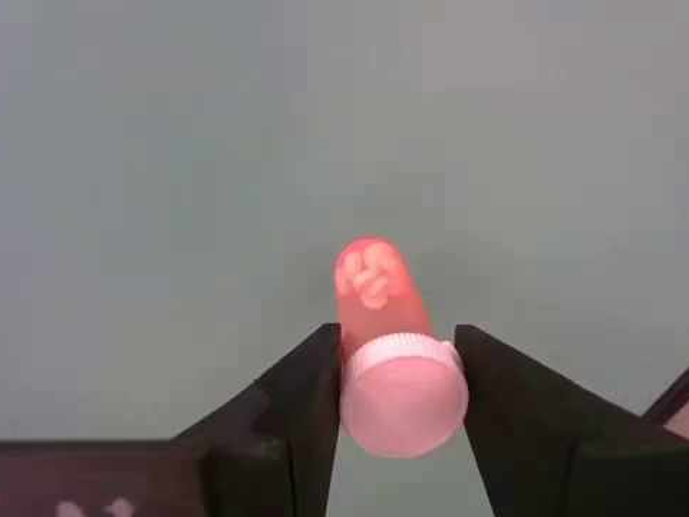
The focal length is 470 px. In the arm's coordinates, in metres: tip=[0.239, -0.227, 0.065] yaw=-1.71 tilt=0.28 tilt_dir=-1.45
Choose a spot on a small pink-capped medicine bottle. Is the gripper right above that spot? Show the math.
Small pink-capped medicine bottle: at (405, 387)
Going straight down, the gripper lands at: (400, 343)
Error right in the picture: about -0.007 m
Error up in the picture: about 0.002 m
Picture right, in the arm's axes = (cos(yaw), sin(yaw)) = (cos(-1.71), sin(-1.71)) = (-0.139, -0.990)
Picture up, in the arm's axes = (-sin(yaw), cos(yaw)) = (0.990, -0.139)
Move = error right * picture right + error up * picture up = -0.007 * (-0.139, -0.990) + 0.002 * (0.990, -0.139) = (0.003, 0.007) m
Target = tip + move = (0.239, -0.227) + (0.003, 0.007) = (0.242, -0.220) m
Distance to move = sqrt(0.003^2 + 0.007^2) = 0.008 m
Lined up (within 0.02 m)? 0.008 < 0.02, so yes
